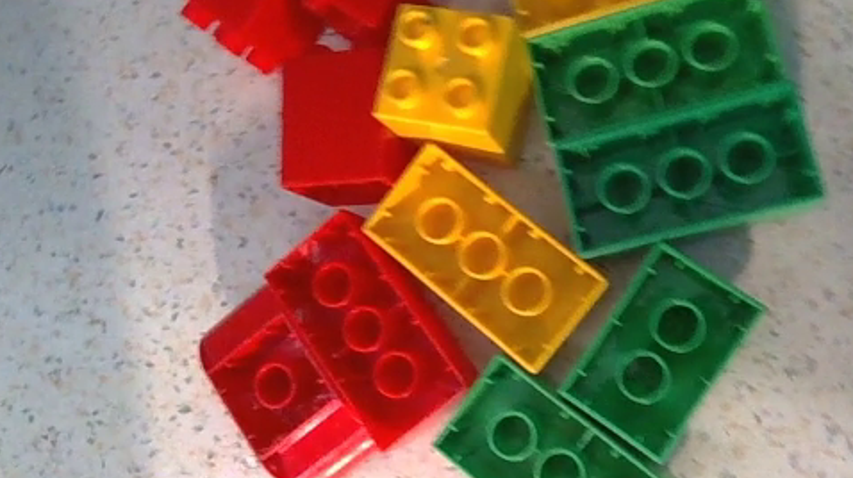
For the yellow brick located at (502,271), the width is 3.1cm.
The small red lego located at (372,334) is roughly 3.6cm across.
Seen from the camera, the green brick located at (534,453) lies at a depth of 19.1cm.
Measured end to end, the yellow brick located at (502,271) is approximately 6.4cm.
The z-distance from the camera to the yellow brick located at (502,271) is 19.3cm.
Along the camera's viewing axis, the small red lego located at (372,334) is 20.1cm out.
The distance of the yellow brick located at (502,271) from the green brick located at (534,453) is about 5.1cm.
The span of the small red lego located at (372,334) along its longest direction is 6.2cm.
